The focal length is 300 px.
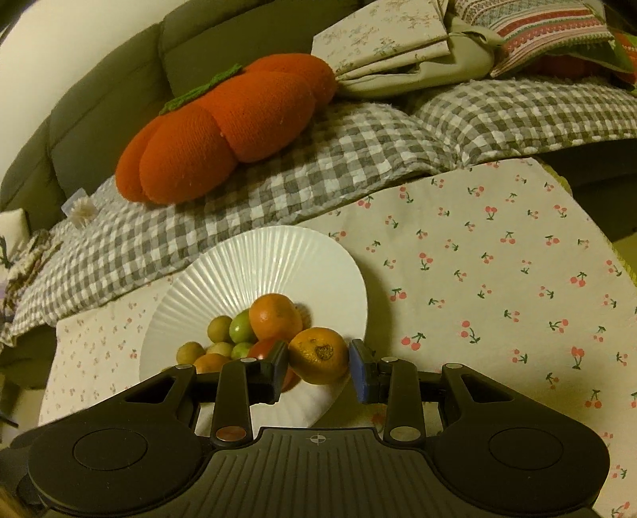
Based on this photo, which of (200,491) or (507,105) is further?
(507,105)

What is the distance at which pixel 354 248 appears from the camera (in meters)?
0.293

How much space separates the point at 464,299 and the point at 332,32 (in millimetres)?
618

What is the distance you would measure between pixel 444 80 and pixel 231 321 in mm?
456

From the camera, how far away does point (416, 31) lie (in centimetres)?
33.4

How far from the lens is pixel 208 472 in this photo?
0.044 m

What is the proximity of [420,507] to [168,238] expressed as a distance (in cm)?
40.2

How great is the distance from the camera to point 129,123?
686 mm

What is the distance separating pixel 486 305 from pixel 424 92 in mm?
405

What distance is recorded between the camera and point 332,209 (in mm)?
322

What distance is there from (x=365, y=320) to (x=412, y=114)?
42.2 centimetres

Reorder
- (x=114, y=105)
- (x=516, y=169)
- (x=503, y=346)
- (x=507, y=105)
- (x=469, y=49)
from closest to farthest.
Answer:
1. (x=503, y=346)
2. (x=516, y=169)
3. (x=507, y=105)
4. (x=469, y=49)
5. (x=114, y=105)

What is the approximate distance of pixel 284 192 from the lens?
1.106 ft

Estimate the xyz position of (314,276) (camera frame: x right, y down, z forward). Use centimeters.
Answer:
(-0.5, 0.0, 25.3)

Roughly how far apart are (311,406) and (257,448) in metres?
0.129

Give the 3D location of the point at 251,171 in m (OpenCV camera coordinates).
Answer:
(-0.090, -0.135, 0.365)

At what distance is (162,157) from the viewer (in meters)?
0.299

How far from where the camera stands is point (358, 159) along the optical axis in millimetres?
326

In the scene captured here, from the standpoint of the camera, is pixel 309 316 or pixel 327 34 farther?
pixel 327 34

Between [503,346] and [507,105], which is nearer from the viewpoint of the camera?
[503,346]

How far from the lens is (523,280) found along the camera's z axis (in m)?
0.205

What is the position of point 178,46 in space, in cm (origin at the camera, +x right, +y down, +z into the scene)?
(-41.2, -66.8, 60.2)

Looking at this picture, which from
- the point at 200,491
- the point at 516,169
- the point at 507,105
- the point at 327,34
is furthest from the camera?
the point at 327,34
